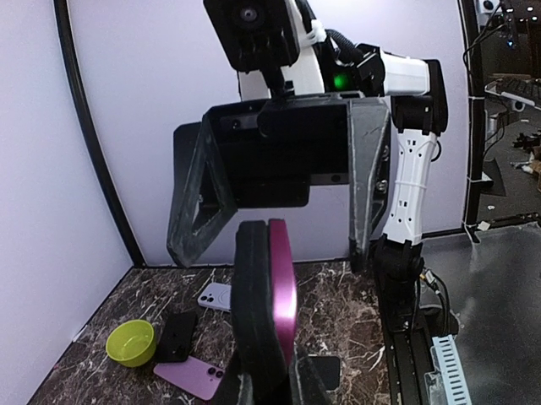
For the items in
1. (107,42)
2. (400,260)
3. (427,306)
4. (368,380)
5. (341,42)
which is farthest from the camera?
(107,42)

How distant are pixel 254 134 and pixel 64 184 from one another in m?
0.719

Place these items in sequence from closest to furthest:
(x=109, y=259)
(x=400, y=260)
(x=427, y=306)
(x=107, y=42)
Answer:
(x=400, y=260), (x=427, y=306), (x=107, y=42), (x=109, y=259)

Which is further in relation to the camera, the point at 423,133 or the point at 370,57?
the point at 423,133

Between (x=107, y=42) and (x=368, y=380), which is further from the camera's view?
(x=107, y=42)

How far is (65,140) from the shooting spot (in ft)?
2.181

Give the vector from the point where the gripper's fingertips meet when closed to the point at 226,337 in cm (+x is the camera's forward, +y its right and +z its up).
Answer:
(45.0, -7.7, -21.6)

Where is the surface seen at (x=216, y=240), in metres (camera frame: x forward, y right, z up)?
(0.814, -0.133, -0.105)

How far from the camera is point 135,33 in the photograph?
0.601 m

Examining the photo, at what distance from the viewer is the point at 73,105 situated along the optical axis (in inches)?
27.26

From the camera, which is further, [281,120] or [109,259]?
[109,259]

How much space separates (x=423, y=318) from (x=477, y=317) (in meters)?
0.111

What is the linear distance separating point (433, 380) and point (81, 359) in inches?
27.99

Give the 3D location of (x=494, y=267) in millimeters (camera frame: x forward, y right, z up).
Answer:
(509, 529, -145)

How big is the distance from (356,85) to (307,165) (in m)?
0.115

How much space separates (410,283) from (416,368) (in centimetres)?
15.9

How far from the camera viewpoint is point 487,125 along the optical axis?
0.523 m

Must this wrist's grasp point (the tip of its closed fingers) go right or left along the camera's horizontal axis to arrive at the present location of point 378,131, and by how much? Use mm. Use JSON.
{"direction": "right", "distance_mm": 49}

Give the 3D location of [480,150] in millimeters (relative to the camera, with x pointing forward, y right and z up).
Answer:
(548, 515, 126)

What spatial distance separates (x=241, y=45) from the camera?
0.130 meters

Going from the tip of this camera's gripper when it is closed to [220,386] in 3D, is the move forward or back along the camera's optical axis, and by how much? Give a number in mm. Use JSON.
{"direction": "back", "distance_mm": 27}

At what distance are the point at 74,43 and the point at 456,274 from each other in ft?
3.828

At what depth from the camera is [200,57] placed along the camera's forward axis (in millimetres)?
609

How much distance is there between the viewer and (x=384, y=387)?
1.203ft

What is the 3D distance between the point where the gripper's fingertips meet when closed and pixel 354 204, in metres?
0.064

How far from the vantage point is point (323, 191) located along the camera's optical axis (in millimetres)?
705

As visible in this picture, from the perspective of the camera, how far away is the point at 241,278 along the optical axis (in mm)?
77
